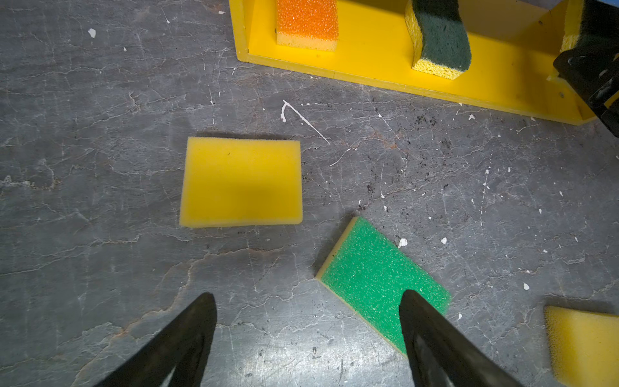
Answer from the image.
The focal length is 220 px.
To touch the yellow sponge at x=241, y=182 and then the scourer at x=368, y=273, should the gripper travel to the right or left? -> Right
Shove the yellow sponge at x=241, y=182 toward the scourer: does it go left or right in this picture? -> Right
